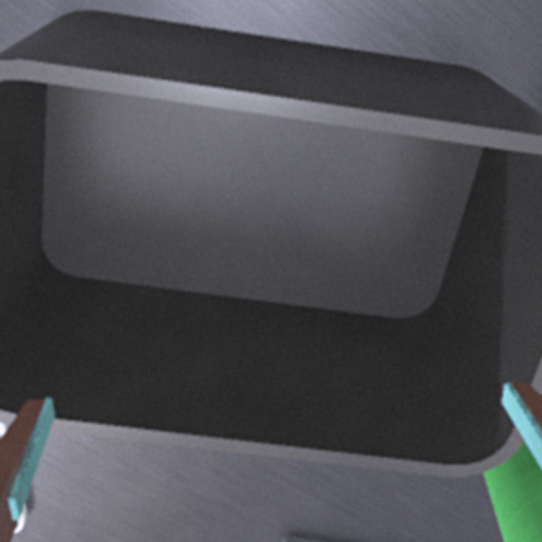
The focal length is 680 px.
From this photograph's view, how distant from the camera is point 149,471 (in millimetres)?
350

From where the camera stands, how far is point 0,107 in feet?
0.650

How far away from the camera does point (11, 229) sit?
0.762 ft

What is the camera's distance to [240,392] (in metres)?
0.243

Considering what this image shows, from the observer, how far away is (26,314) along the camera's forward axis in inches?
9.96

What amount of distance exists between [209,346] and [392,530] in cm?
17.7

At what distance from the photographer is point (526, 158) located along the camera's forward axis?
0.764 ft

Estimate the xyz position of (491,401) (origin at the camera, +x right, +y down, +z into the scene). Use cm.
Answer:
(7.5, 4.4, 24.1)

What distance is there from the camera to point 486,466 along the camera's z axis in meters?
0.232

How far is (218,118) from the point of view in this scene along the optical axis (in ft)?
0.848

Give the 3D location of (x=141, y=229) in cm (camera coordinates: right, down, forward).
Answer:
(-5.4, -1.7, 28.1)
